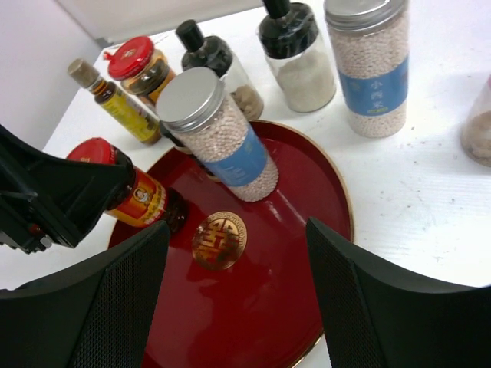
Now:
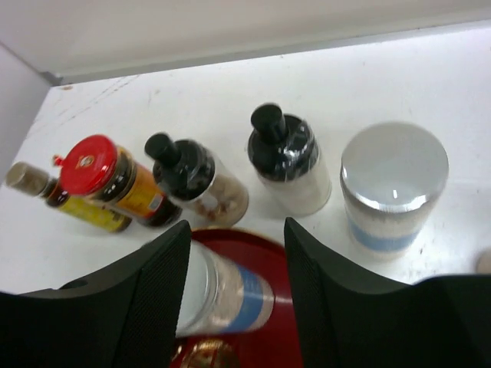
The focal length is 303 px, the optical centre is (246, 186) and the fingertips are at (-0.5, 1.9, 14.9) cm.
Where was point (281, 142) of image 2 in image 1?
[285, 16]
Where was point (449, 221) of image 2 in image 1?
[440, 104]
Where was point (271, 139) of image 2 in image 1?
[276, 11]
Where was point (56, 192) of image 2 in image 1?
[102, 91]
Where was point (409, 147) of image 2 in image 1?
out of view
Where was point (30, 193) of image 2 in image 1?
[83, 83]
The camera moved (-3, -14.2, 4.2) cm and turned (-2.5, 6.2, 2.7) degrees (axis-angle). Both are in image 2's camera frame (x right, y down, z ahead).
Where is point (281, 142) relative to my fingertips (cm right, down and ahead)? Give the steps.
Match in image 1: (285, 16)
Lens distortion: small
Without the rotation = (285, 16) rotated by (2.5, -6.2, -2.7) degrees = (244, -2)
Disparity in y = -2 - 142 = -144 px
Pixels from centre = -2 - 186 = -188 px
Depth = (focal length * move down - pixels from centre * move ahead) / disparity = (303 * (-14.2) - (-188) * 4.2) / (-144) = (-4302.6 - (-789.6)) / (-144) = -3513 / (-144) = 24.4 cm
Right of the camera = (x - centre x) * depth / focal length = (281 - 246) * 24.4 / 303 = 2.8 cm
Down from the camera = (y - centre y) * depth / focal length = (142 - 186) * 24.4 / 303 = -3.5 cm
Offset = (right, down, depth) - fingertips = (2.8, -3.5, 24.4) - (-0.5, 1.9, 14.9) = (3.3, -5.4, 9.5) cm
Between the fingers? no
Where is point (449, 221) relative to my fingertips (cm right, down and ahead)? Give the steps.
Match in image 1: (440, 104)
Lens distortion: small
Without the rotation = (440, 104) rotated by (2.5, -6.2, -2.7) degrees = (395, 87)
Disparity in y = 87 - 221 = -134 px
Pixels from centre = 87 - 186 = -99 px
Depth = (focal length * move down - pixels from centre * move ahead) / disparity = (303 * (-14.2) - (-99) * 4.2) / (-134) = (-4302.6 - (-415.8)) / (-134) = -3886.8 / (-134) = 29.0 cm
Right of the camera ≈ 19.7 cm
Down from the camera ≈ 3.4 cm
Offset = (right, down, depth) - fingertips = (19.7, 3.4, 29.0) - (-0.5, 1.9, 14.9) = (20.2, 1.5, 14.1) cm
Between the fingers? no
